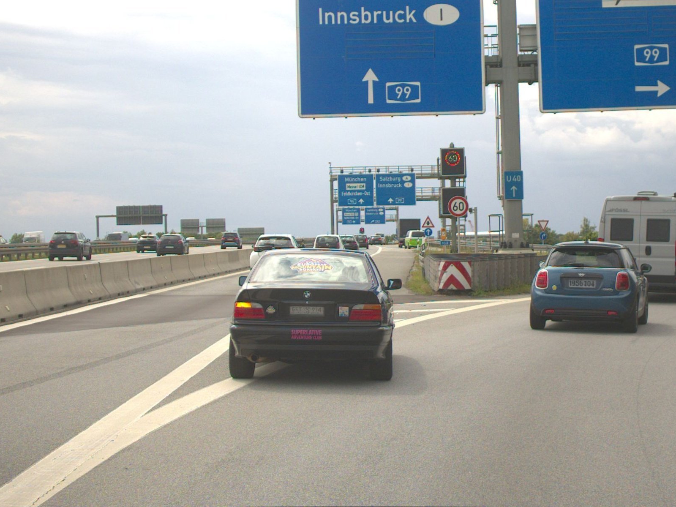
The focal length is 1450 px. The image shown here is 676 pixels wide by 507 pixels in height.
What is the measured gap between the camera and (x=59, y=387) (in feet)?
47.0

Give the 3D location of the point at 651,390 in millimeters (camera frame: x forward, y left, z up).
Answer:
(14482, -3142, -1359)

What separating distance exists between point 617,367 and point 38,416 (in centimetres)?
773

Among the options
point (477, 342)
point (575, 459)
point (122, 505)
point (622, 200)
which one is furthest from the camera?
point (622, 200)

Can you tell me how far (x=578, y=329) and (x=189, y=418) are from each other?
1284 cm

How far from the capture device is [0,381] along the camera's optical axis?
14.9 metres

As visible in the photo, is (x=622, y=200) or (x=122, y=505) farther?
(x=622, y=200)

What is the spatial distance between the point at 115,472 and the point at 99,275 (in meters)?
23.0

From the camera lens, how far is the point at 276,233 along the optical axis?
51.0m

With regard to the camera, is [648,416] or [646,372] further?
[646,372]

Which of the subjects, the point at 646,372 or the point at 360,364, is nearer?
the point at 360,364

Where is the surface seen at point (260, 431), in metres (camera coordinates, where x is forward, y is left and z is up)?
(11.09, 0.60, -1.35)

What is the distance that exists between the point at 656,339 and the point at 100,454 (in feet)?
44.0

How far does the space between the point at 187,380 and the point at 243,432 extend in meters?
3.87

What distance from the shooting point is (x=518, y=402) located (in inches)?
523

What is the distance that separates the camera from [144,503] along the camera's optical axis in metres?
8.18

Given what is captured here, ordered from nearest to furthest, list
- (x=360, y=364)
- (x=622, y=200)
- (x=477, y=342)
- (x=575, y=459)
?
(x=575, y=459) → (x=360, y=364) → (x=477, y=342) → (x=622, y=200)

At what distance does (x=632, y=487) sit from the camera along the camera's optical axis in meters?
8.84

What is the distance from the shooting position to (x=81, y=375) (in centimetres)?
1554

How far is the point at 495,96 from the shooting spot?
44475 millimetres

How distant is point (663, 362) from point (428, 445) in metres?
7.87

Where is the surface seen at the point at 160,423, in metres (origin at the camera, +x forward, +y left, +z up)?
(11.54, 1.41, -1.34)

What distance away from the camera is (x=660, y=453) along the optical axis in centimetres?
1017
